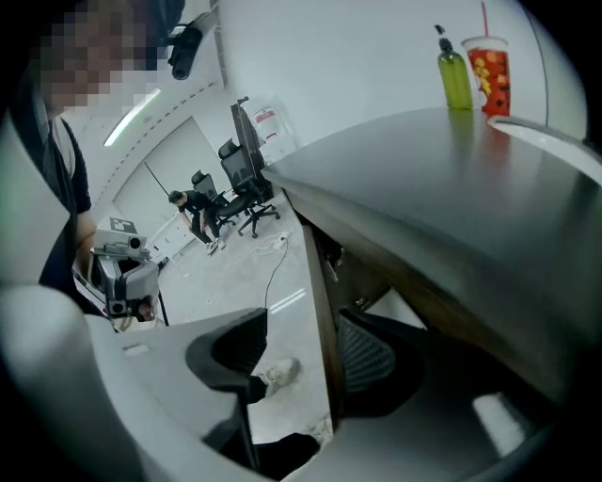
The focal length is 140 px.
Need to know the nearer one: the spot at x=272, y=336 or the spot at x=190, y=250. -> The spot at x=272, y=336.
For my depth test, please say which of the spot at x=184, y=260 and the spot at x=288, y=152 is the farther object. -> The spot at x=184, y=260.
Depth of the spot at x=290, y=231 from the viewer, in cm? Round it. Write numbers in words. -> One hundred forty-four centimetres.
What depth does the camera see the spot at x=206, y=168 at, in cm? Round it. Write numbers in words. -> Two hundred seventy-four centimetres.
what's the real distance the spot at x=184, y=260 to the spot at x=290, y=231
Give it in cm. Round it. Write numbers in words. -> Two hundred twenty-eight centimetres.
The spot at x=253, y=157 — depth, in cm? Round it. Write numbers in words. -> One hundred ninety-three centimetres.
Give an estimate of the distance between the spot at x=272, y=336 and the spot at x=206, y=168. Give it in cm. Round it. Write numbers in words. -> Three hundred sixty-six centimetres.
